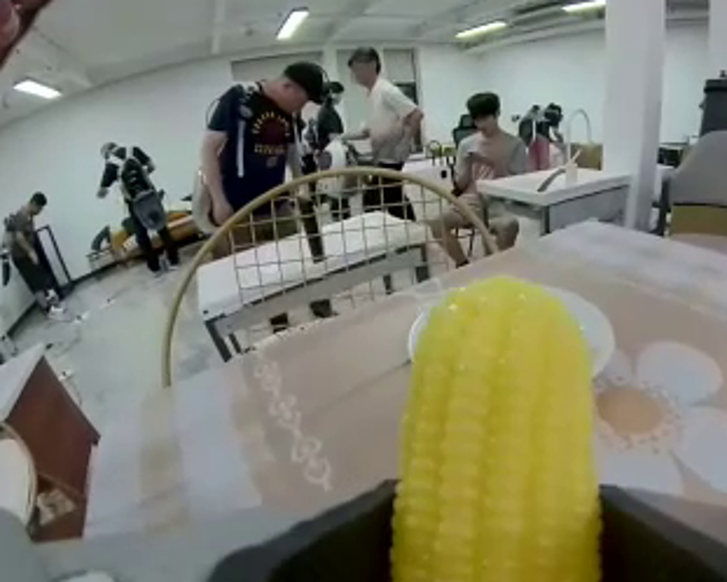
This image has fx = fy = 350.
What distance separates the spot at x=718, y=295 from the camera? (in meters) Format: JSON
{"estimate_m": 0.212}
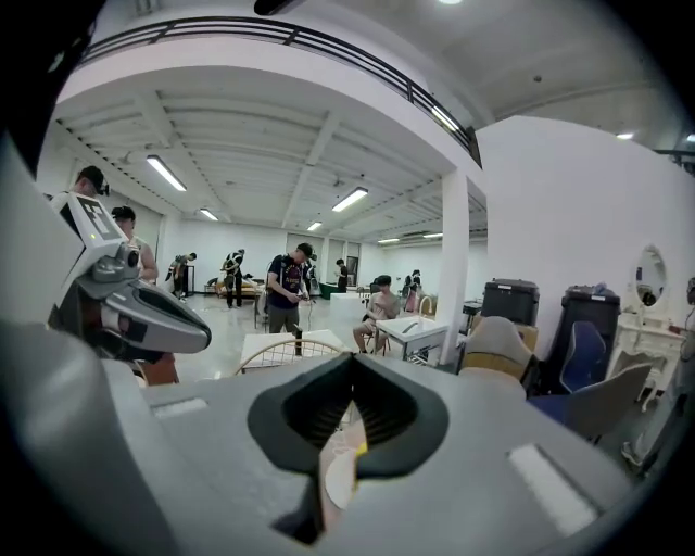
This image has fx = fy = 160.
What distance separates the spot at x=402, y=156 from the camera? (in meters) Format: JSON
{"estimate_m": 1.860}
